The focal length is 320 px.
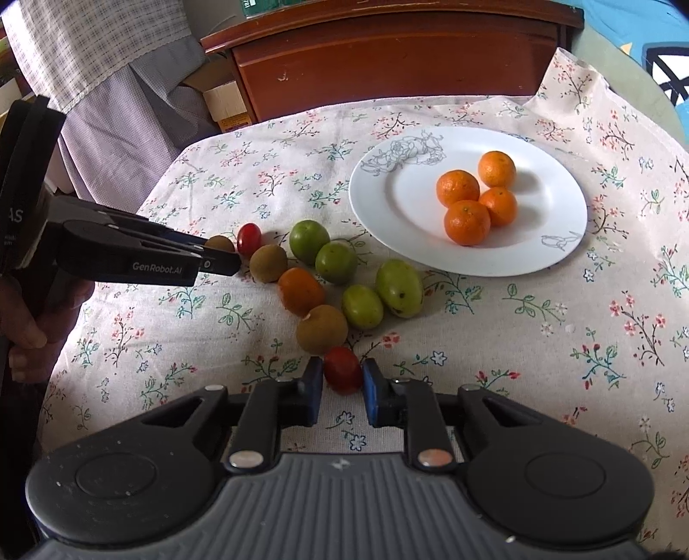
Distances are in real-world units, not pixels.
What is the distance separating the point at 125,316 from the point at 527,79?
1.771 feet

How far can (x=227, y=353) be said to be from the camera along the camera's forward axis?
204 mm

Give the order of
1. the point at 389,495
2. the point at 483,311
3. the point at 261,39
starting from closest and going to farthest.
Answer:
the point at 389,495 → the point at 483,311 → the point at 261,39

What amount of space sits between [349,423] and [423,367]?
0.170ft

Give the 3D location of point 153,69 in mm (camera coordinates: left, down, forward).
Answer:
(350, -414, 422)

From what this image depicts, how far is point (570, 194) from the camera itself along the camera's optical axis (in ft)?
0.70

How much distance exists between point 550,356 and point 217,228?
0.30 meters

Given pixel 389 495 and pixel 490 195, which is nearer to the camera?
pixel 389 495

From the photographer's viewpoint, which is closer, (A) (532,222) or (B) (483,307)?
(B) (483,307)

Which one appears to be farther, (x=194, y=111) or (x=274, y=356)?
(x=194, y=111)

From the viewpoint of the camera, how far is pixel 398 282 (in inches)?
7.25

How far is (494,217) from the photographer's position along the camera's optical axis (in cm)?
20.5

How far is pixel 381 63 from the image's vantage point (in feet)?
1.09

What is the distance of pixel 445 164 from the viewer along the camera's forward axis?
0.905 ft

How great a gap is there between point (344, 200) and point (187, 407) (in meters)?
0.23

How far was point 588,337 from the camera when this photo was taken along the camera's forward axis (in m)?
0.15

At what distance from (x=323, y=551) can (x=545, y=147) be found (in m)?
0.36

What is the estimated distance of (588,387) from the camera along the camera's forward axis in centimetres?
13.6

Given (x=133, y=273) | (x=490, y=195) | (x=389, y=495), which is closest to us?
(x=389, y=495)

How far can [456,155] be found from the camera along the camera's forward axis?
0.28m

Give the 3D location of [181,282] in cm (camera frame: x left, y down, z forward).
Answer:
(9.1, -0.4, 16.8)

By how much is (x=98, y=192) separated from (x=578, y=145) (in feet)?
2.76

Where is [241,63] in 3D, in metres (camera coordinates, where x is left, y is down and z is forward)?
(0.135, -0.310, 0.345)
